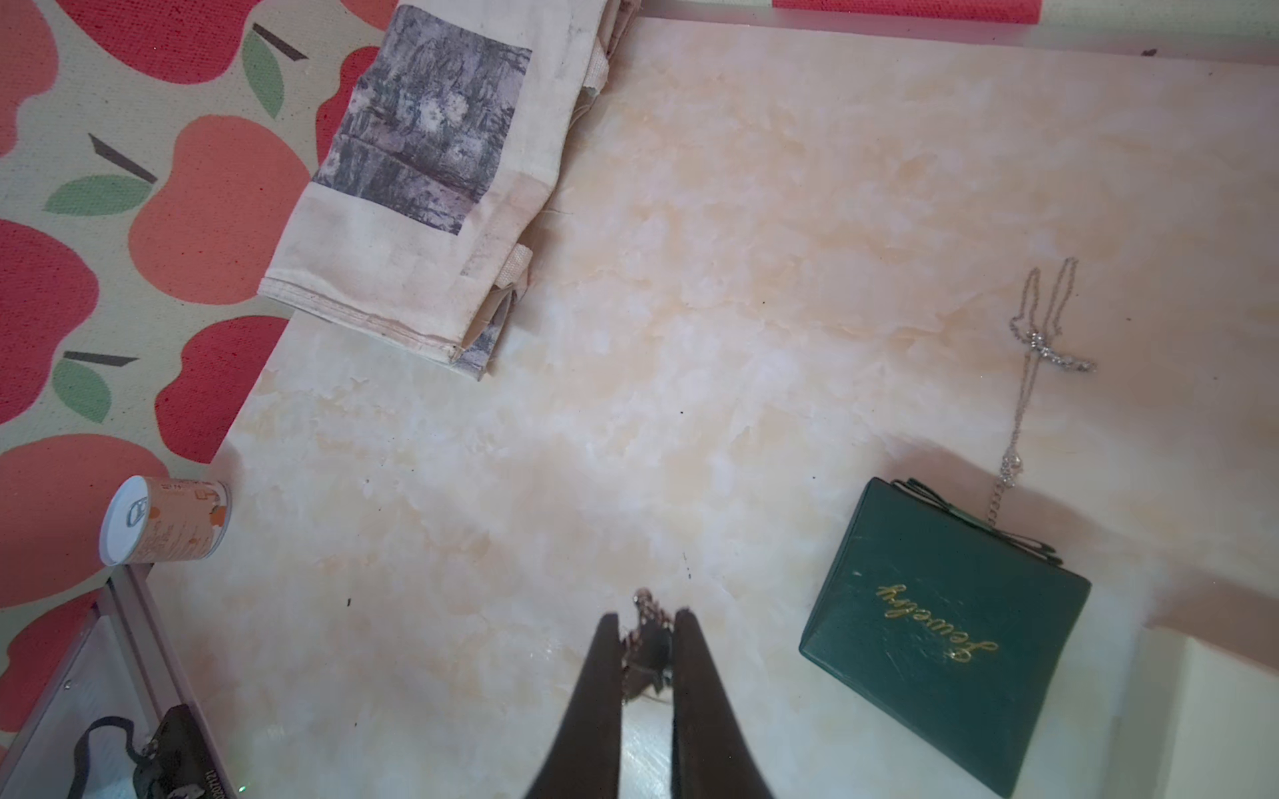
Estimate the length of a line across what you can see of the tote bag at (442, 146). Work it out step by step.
Physical size ≈ 17.9 cm
Edge pixels: (347, 108), (551, 191)
Apparent size = sqrt((551 - 347)^2 + (191 - 108)^2) = 220 px
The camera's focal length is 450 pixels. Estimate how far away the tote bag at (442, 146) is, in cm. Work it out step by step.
Depth = focal length * physical size / apparent size = 450 * 17.9 / 220 = 36.6 cm
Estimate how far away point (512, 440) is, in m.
0.34
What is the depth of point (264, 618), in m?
0.40
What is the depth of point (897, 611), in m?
0.20
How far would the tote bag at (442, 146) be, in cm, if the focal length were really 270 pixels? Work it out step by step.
Depth = focal length * physical size / apparent size = 270 * 17.9 / 220 = 22.0 cm
